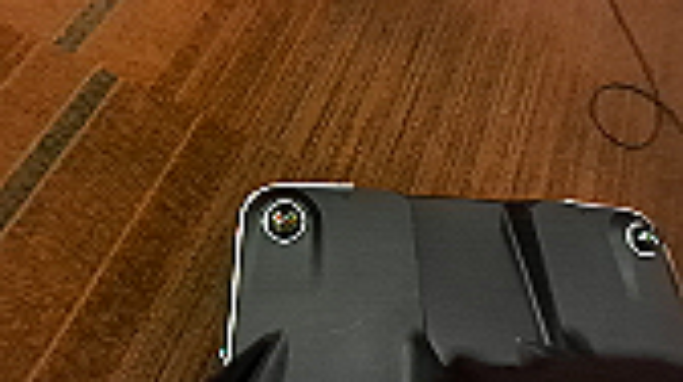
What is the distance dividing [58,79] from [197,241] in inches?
16.81

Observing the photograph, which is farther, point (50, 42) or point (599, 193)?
point (599, 193)

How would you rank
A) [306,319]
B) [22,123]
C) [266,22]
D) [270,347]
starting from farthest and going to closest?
[266,22], [22,123], [306,319], [270,347]

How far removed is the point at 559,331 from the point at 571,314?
3.0 cm

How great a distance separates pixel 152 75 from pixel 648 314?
0.951m

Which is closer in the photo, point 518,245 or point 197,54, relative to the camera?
point 518,245

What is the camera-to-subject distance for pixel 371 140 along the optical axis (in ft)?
2.766

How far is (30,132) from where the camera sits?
682mm

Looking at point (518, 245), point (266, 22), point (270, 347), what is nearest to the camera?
point (270, 347)

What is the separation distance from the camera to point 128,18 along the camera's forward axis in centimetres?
78.7

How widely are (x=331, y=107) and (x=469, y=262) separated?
47.8 centimetres

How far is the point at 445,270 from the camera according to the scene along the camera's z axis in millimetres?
503

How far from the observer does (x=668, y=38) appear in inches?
46.07

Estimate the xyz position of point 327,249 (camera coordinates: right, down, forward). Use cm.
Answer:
(-1.7, 7.3, 45.7)

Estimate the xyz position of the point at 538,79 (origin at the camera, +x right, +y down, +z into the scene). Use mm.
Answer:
(542, -308, 1014)

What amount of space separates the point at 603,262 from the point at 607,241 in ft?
0.117

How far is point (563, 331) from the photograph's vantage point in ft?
1.571

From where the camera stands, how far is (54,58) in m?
0.733

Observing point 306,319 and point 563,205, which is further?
point 563,205

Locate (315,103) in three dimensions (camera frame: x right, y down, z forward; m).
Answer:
(-0.059, -0.198, 0.833)

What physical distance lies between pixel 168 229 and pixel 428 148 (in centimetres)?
58.6

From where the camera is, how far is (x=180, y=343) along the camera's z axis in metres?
0.630

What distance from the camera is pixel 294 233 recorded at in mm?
452
